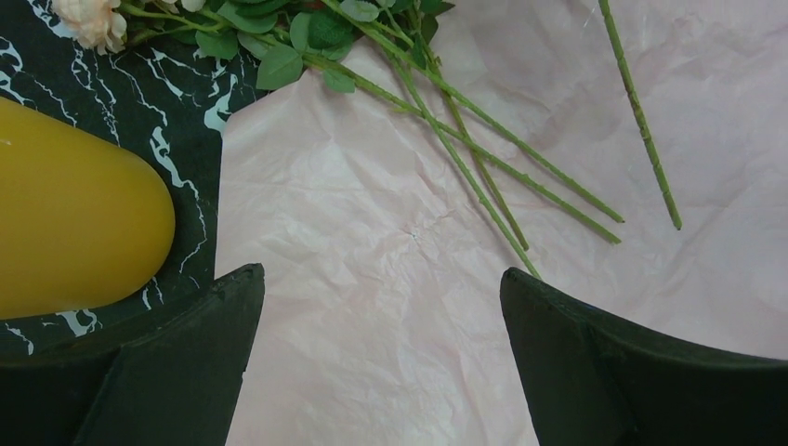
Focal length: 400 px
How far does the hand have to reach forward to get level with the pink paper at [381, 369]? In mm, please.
Around 36 mm to go.
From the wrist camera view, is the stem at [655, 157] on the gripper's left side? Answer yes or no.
no
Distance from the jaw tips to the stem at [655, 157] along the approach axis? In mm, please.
Around 204 mm to go.
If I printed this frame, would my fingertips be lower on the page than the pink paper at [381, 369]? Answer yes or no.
No.
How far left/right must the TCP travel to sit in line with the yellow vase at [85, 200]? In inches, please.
Roughly 6.0 in to the left for the yellow vase at [85, 200].
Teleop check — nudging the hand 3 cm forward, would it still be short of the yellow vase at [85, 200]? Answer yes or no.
yes
